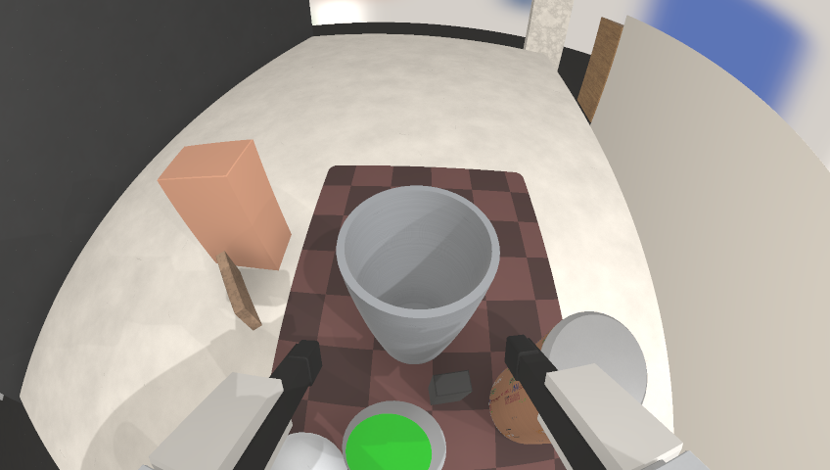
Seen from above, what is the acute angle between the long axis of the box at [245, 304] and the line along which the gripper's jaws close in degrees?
54°.
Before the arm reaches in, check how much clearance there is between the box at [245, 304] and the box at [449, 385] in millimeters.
161 mm.
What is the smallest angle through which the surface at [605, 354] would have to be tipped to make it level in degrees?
0°.
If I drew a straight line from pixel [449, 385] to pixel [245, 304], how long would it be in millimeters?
182 mm.
